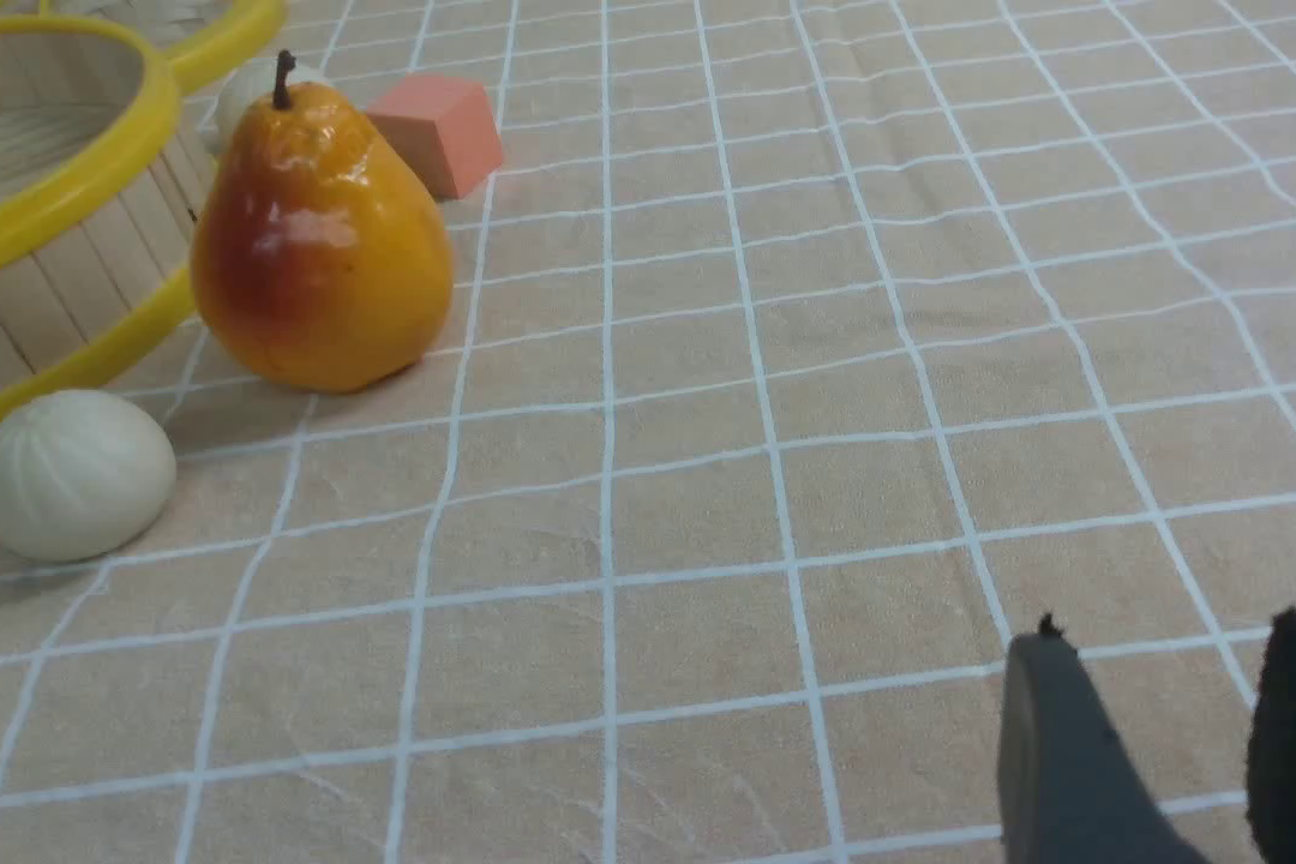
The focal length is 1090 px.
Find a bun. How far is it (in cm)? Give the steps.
Position in the image: (72, 474)
Opposite edges: (33, 399), (109, 552)
Size in pixels = √((109 − 33)² + (552 − 399)²) = 171 px
Actual size ≈ 4.8 cm
Distance = focal length × actual size ÷ size in pixels = 1090 × 4.8 ÷ 171 = 30.6 cm
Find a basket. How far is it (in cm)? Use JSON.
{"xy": [52, 192], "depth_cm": 34.7}
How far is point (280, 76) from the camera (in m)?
0.322
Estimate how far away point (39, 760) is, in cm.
27.2
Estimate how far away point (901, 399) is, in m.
0.334
